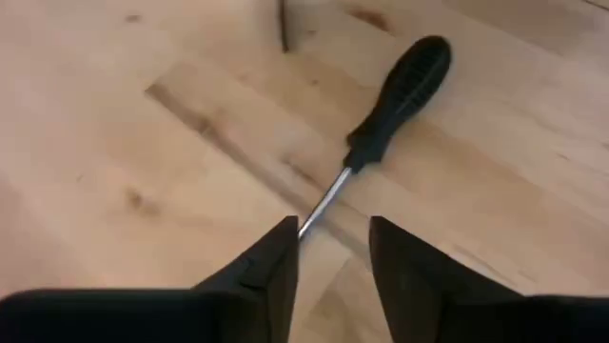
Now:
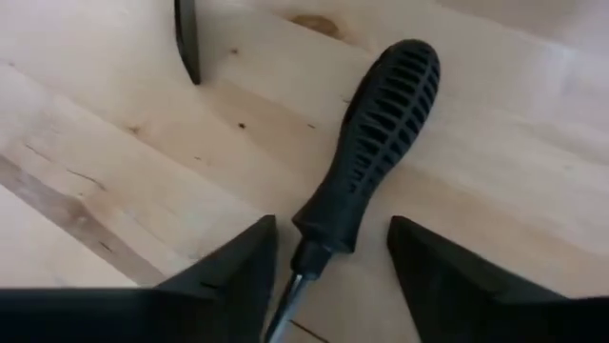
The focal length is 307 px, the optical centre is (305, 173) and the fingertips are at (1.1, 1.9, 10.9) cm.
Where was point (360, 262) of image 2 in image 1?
[385, 174]
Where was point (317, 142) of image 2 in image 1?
[363, 98]
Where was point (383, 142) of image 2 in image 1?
[407, 95]
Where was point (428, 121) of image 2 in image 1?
[441, 90]
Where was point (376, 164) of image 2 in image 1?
[401, 109]
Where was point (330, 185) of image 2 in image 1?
[372, 117]
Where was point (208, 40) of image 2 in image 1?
[294, 23]
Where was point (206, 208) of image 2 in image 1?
[289, 131]
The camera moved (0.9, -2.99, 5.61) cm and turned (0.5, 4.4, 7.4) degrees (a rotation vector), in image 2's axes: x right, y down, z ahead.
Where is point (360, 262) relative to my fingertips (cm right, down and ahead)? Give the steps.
Same point in image 1: (385, 174)
Lens distortion: small
Without the rotation = (385, 174) rotated by (-0.5, -4.4, -7.4) degrees = (360, 168)
Parallax in y = 168 - 262 = -94 px
Pixels from centre = 168 - 173 = -5 px
Depth = (focal length × move down - pixels from centre × move ahead) / parallax = (307 × (-2.99) - (-5) × 5.61) / (-94) = (-917.93 - (-28.05)) / (-94) = -889.88 / (-94) = 9.5 cm
Right of the camera = (x - centre x) × depth / focal length = (360 - 305) × 9.5 / 307 = 1.7 cm
Down from the camera = (y - centre y) × depth / focal length = (262 - 173) × 9.5 / 307 = 2.8 cm
Offset = (right, down, depth) - fingertips = (1.7, 2.8, 9.5) - (1.1, 1.9, 10.9) = (0.6, 0.9, -1.4) cm
If I closed now, would that point be between the fingertips? yes
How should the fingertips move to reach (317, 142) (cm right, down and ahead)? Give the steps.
Same point in image 1: (363, 98)
Lens distortion: small
Without the rotation = (363, 98) rotated by (-0.5, -4.4, -7.4) degrees = (329, 96)
Parallax in y = 96 - 142 = -46 px
Pixels from centre = 96 - 173 = -77 px
Depth = (focal length × move down - pixels from centre × move ahead) / parallax = (307 × (-2.99) - (-77) × 5.61) / (-46) = (-917.93 - (-431.97)) / (-46) = -485.96 / (-46) = 10.6 cm
Right of the camera = (x - centre x) × depth / focal length = (317 - 305) × 10.6 / 307 = 0.4 cm
Down from the camera = (y - centre y) × depth / focal length = (142 - 173) × 10.6 / 307 = -1.1 cm
Offset = (right, down, depth) - fingertips = (0.4, -1.1, 10.6) - (1.1, 1.9, 10.9) = (-0.7, -3.0, -0.3) cm
If I closed now, would that point be between the fingertips? no
